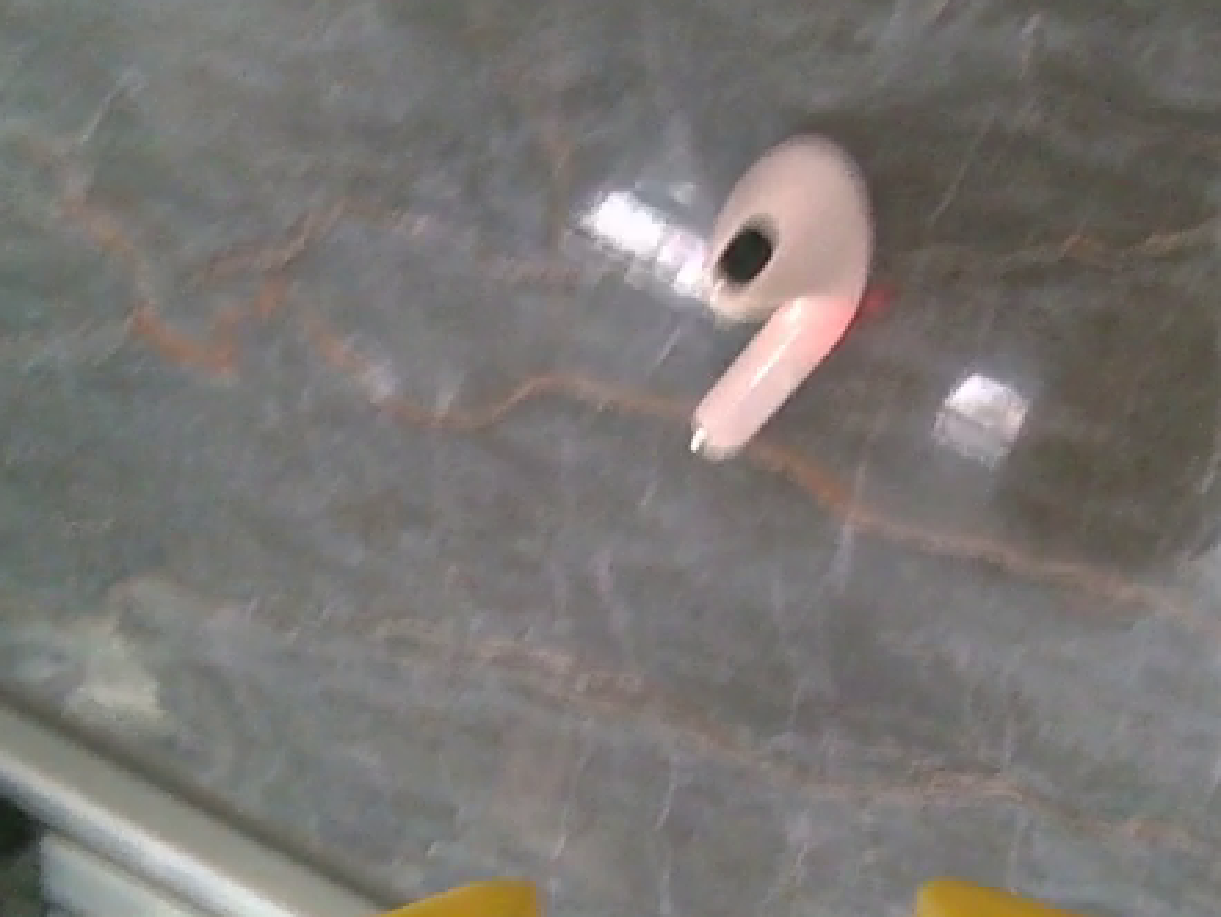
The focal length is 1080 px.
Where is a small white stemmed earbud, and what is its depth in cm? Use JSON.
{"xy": [788, 244], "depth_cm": 8.9}
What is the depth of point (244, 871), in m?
0.19
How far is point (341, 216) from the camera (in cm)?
11.4
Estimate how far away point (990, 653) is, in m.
0.12
